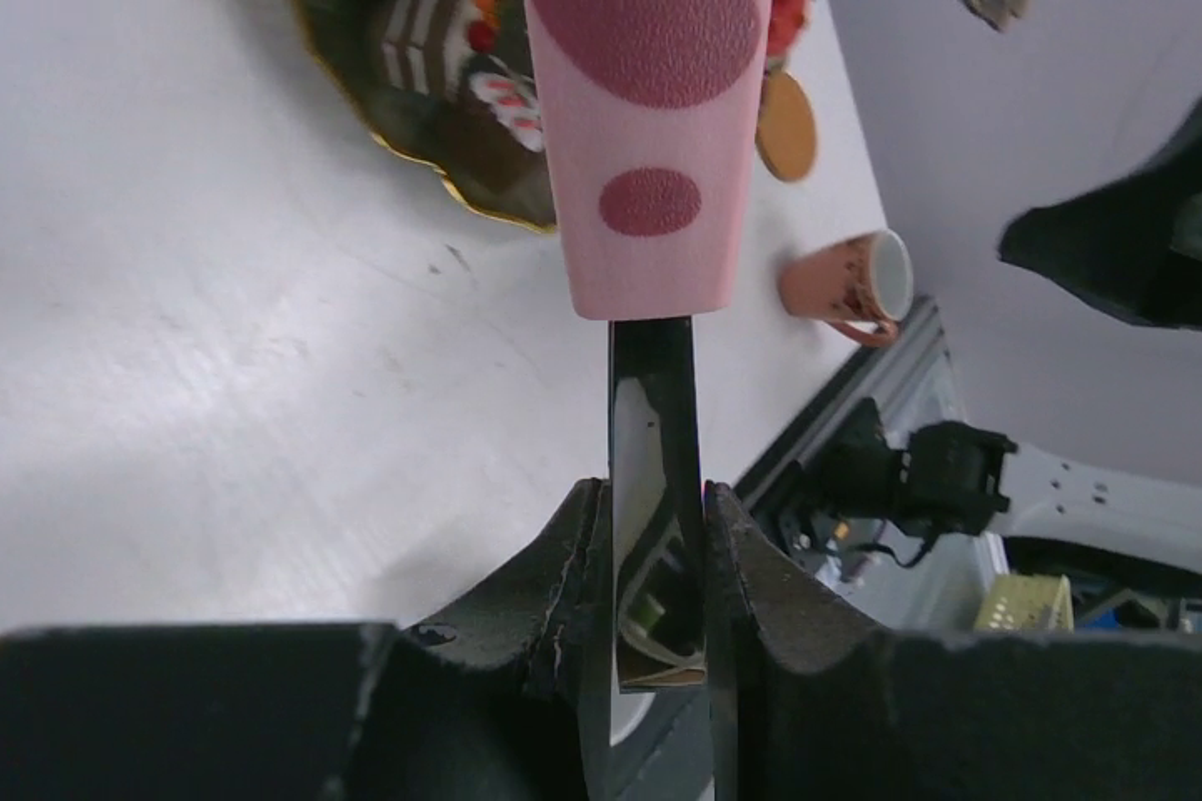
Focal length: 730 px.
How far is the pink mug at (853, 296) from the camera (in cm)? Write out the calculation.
Actual span: about 9.5 cm
Edges: (797, 315), (913, 277)
Span in the image = sqrt((913 - 797)^2 + (315 - 277)^2) = 122 px
Depth = focal length * actual span / span in the image = 730 * 9.5 / 122 = 56.8 cm
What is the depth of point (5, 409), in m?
0.240
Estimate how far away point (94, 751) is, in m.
0.030
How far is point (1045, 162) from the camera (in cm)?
67.4
